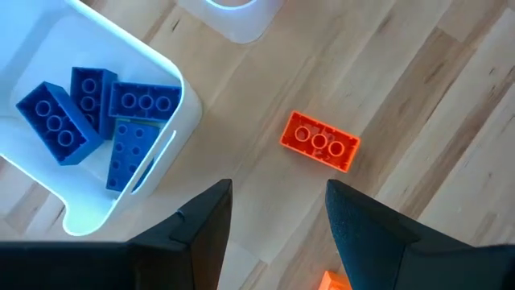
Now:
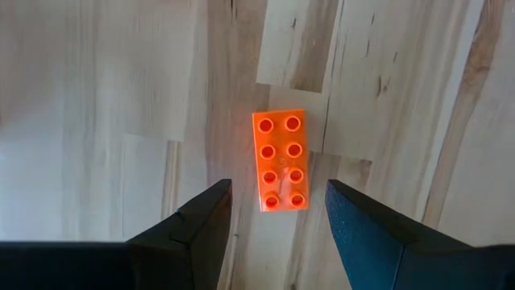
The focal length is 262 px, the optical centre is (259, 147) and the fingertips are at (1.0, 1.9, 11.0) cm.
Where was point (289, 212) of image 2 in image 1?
out of view
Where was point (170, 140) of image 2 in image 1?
[261, 260]
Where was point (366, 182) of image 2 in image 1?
out of view
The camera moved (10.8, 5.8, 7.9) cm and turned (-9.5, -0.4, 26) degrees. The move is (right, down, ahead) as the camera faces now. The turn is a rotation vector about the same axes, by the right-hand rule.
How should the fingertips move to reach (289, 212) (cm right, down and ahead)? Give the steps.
Match in image 1: out of view, so can't triangulate
Depth by eye ≈ 18.9 cm
Right of the camera = (x − centre x) × depth ÷ focal length = (289 − 259) × 18.9 ÷ 262 = 2.2 cm
Down from the camera = (y − centre y) × depth ÷ focal length = (212 − 147) × 18.9 ÷ 262 = 4.7 cm
From the fingertips = (right, down, depth) − fingertips = (2.2, 4.7, 18.9) − (1.0, 1.9, 11.0) = (1.2, 2.8, 7.9) cm
Would closing now pinch that exact spot? no
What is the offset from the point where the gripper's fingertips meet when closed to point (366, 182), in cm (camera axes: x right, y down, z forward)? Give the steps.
Match in image 1: out of view, so can't triangulate
Depth by eye ≈ 18.3 cm
Right of the camera = (x − centre x) × depth ÷ focal length = (366 − 259) × 18.3 ÷ 262 = 7.5 cm
Down from the camera = (y − centre y) × depth ÷ focal length = (182 − 147) × 18.3 ÷ 262 = 2.4 cm
From the fingertips = (right, down, depth) − fingertips = (7.5, 2.4, 18.3) − (1.0, 1.9, 11.0) = (6.5, 0.5, 7.3) cm
Would closing now pinch that exact spot? no
